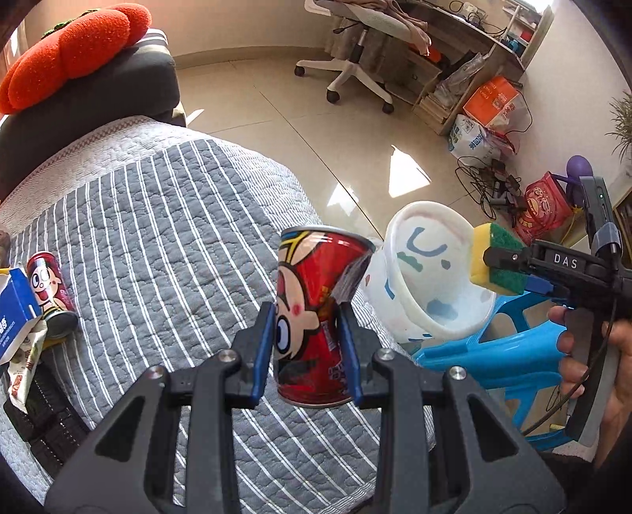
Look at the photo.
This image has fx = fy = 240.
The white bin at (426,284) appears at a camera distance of 16 in.
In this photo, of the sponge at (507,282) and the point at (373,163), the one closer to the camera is the sponge at (507,282).
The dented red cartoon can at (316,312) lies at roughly 4 in from the camera.
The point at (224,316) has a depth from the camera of 9 in.
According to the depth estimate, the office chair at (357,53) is 37 in from the camera.
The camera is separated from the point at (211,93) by 34 in.
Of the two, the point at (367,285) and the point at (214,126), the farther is the point at (214,126).
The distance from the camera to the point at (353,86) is 45 in.
